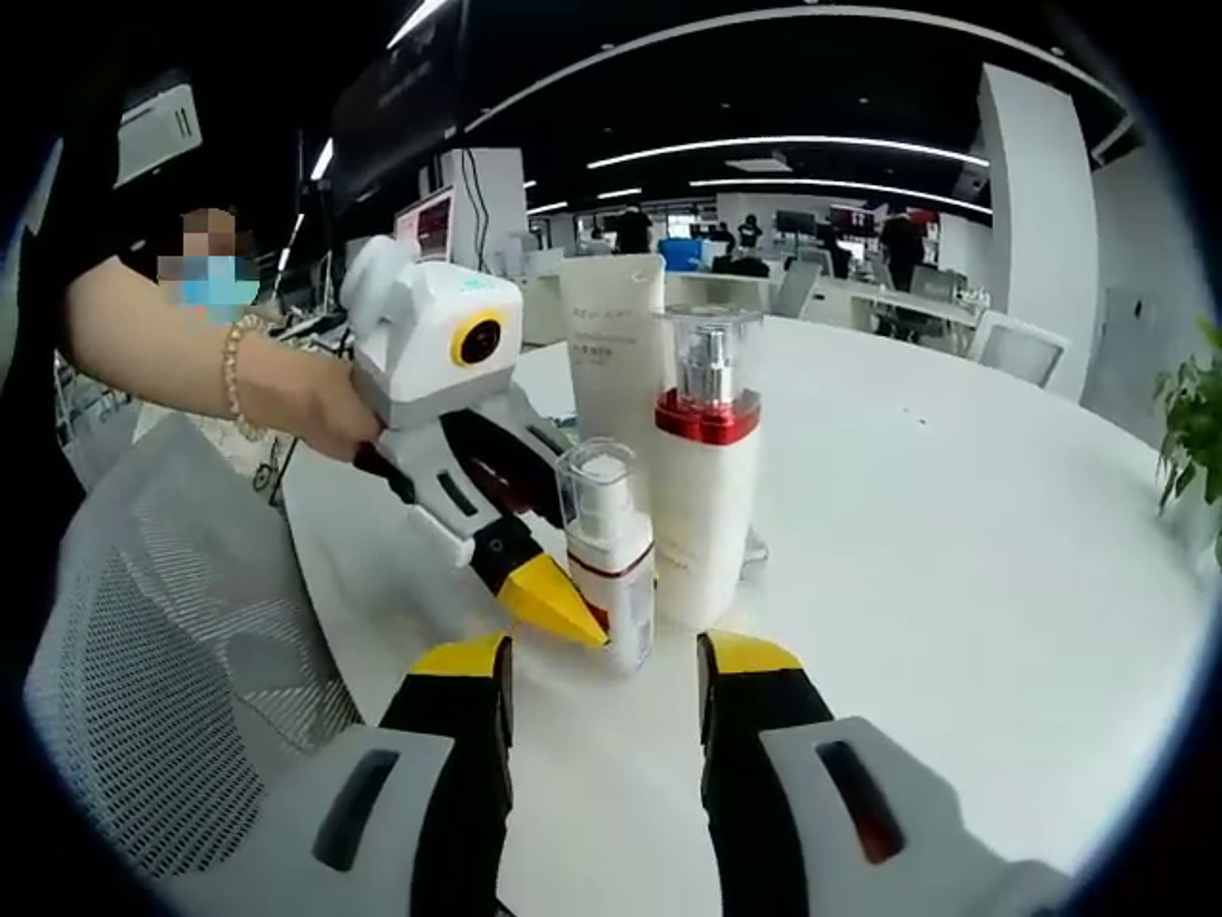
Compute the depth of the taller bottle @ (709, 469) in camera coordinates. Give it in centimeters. 15.3 cm
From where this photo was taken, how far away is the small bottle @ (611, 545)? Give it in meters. 0.142 m
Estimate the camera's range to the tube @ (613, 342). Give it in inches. 7.0 in
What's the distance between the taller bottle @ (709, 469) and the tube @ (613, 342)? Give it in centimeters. 7.1 cm
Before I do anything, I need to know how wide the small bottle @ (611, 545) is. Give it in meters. 0.034 m
